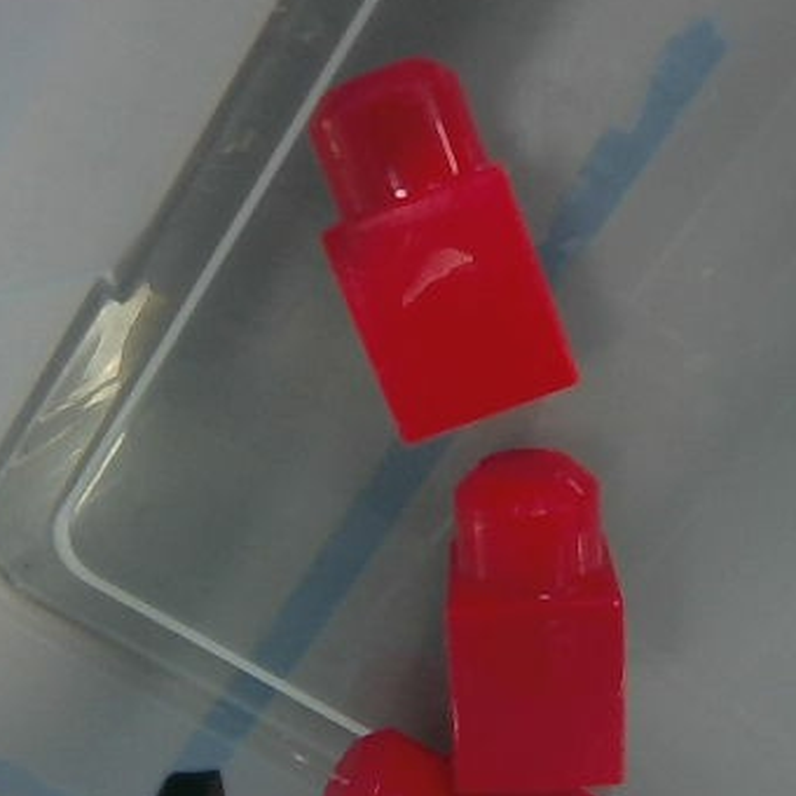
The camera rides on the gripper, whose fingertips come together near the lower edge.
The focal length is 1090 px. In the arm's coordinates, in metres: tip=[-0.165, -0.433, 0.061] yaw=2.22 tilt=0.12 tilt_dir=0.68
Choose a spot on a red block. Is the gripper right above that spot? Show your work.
Red block: pixel (534, 621)
Going straight down, the gripper lands at: (535, 677)
Error right in the image ≈ 0.001 m
Error up in the image ≈ 0.011 m
Image right, in the arm's axes = (cos(yaw), sin(yaw)) = (cos(2.22), sin(2.22)) = (-0.605, 0.797)
Image up, in the arm's axes = (-sin(yaw), cos(yaw)) = (-0.797, -0.605)
Move = error right × image right + error up × image up = 0.001 × (-0.605, 0.797) + 0.011 × (-0.797, -0.605) = (-0.009, -0.006) m
Goal = tip + move = (-0.165, -0.433) + (-0.009, -0.006) = (-0.174, -0.439) m
Length of the move = √((-0.009)² + (-0.006)²) = 0.011 m
Lined up (within 0.02 m)? 0.011 < 0.02, so yes
